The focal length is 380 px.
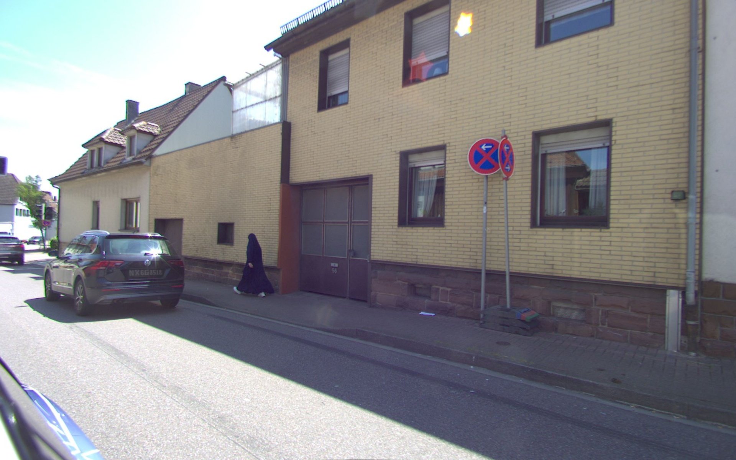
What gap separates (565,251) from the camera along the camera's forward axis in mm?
5548

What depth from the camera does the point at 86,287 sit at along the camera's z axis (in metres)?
7.08

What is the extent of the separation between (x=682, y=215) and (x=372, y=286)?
202 inches

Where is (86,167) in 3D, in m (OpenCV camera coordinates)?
(-15.00, -3.24, 20.81)

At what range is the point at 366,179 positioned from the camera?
850 centimetres

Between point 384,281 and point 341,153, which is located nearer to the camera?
point 384,281

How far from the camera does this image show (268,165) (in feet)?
33.5

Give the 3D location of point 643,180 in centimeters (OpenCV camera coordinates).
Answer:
(364, -60, 496)

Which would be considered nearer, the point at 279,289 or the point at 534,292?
the point at 534,292

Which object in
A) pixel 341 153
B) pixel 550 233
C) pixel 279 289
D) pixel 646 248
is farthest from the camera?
pixel 279 289

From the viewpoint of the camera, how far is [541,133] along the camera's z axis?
5925 mm

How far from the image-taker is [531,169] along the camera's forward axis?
233 inches

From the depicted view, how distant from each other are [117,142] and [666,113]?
2152 centimetres

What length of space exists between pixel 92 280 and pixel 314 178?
4.89 m

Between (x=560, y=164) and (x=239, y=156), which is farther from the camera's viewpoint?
(x=239, y=156)

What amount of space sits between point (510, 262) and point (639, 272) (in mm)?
1663

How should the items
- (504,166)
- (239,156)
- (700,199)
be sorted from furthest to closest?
(239,156) → (504,166) → (700,199)

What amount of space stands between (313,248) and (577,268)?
626cm

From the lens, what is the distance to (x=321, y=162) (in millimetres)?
9106

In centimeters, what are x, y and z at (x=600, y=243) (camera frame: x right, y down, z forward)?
(327, 21, 525)

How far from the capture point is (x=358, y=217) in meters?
8.86

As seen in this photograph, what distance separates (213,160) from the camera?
39.5ft

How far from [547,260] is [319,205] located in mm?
5716
